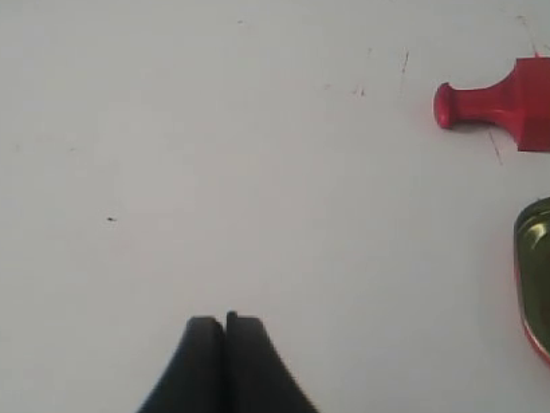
### How far are the spot at (23, 200) and the red stamp at (503, 103) from each other in centimetres? Just the number.
22.2

### Depth to the red stamp at (503, 103), please. [centimetres] Just the number.
31.1

### The spot at (35, 179) from the spot at (443, 219), distance in centimetres? Just the number.
18.3

### Quick one: depth of the spot at (443, 219) in centimetres? Just the number.
28.5

### Estimate the distance between the camera and the spot at (349, 213). [centimetres] Just the number.
28.6

### How far away does the spot at (302, 362) sit from the point where this was shot in centimetres? Just the number.
24.0

### How far is it from the spot at (61, 221) over to the spot at (302, 362) in centimetres? Just the number.
12.2

### The spot at (35, 179) or the spot at (11, 15), which one's closer?
spot at (35, 179)

